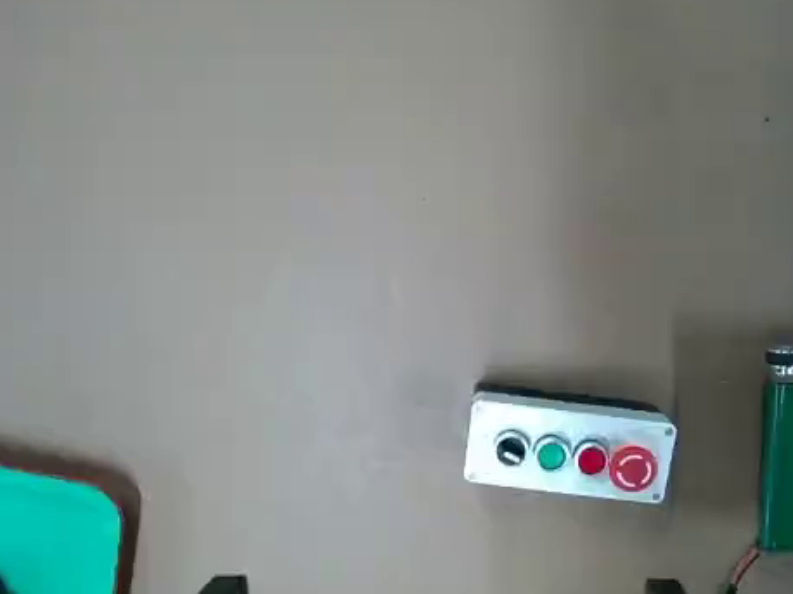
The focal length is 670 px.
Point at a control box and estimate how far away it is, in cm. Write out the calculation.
Position in the image: (563, 444)
Endpoints: (470, 433), (671, 457)
Size in pixels = √((671 − 470)² + (457 − 433)²) = 202 px
Real size ≈ 16.9 cm
Depth = focal length × real size ÷ size in pixels = 670 × 16.9 ÷ 202 = 56.1 cm
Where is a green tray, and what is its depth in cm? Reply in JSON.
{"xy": [47, 530], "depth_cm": 63.2}
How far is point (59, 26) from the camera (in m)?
0.550
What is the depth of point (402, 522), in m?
0.643
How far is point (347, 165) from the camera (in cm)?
57.5
